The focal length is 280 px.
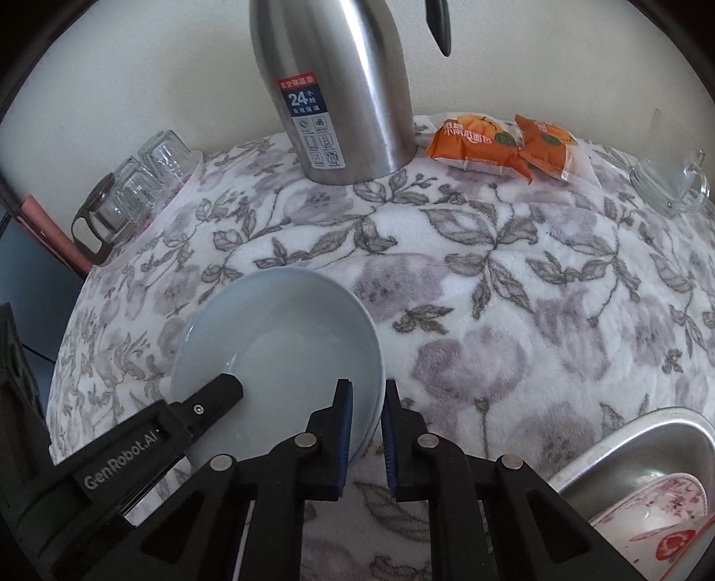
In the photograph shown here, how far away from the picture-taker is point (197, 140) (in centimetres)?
35.9

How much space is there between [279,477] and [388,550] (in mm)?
103

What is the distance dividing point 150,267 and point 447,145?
1.146 feet

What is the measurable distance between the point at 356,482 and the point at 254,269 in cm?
17.5

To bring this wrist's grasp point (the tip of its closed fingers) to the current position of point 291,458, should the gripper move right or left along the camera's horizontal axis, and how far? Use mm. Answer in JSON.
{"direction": "left", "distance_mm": 21}

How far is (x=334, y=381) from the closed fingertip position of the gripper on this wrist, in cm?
1.9

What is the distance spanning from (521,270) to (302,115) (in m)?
0.204

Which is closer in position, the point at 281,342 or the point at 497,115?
the point at 281,342

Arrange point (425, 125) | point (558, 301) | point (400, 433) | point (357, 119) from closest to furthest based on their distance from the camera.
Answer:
point (400, 433), point (558, 301), point (357, 119), point (425, 125)

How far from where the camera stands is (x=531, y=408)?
126mm

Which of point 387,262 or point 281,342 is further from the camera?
point 387,262

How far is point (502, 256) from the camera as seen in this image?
0.167 meters

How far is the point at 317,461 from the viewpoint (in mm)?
72

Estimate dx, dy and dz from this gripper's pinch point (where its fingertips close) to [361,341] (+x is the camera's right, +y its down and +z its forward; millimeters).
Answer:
(-2, -24, 1)

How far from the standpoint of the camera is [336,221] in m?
0.212

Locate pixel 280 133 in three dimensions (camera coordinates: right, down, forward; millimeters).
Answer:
(-123, -274, 336)

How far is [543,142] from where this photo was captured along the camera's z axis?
0.167m

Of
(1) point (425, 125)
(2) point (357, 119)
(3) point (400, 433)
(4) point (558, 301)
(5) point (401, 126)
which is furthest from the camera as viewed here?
(1) point (425, 125)

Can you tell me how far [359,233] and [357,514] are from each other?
0.186 meters

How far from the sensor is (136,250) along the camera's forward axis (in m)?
0.288

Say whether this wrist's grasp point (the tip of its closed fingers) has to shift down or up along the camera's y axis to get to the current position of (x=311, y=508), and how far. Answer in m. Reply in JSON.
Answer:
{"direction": "down", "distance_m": 0.073}

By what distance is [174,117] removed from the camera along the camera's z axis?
30.7cm

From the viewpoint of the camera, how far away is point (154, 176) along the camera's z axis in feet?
0.916

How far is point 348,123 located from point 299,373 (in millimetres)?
191

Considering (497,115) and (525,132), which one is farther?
(497,115)

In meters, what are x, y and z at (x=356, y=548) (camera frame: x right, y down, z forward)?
(-0.003, 0.128, 0.111)

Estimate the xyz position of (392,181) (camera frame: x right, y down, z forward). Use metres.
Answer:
(0.027, -0.120, 0.225)
